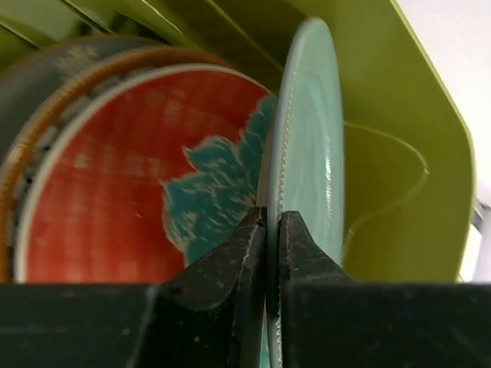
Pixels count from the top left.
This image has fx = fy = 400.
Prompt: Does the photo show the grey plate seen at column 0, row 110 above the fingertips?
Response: yes

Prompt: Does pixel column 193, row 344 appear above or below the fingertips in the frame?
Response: below

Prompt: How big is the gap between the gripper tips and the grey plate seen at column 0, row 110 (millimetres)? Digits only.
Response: 133

